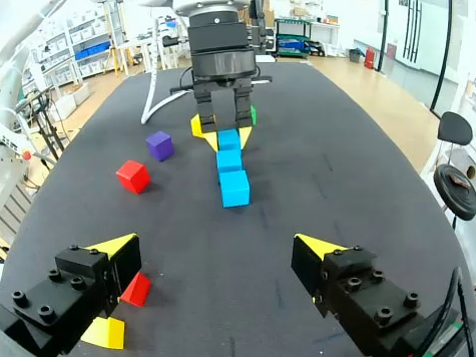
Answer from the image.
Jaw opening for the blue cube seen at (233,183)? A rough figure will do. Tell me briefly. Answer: 31 mm, roughly.
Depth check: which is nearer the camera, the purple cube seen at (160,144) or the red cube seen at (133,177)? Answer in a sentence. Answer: The red cube is nearer.
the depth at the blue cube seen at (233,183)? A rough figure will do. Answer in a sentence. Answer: It's roughly 236 mm from the lens.
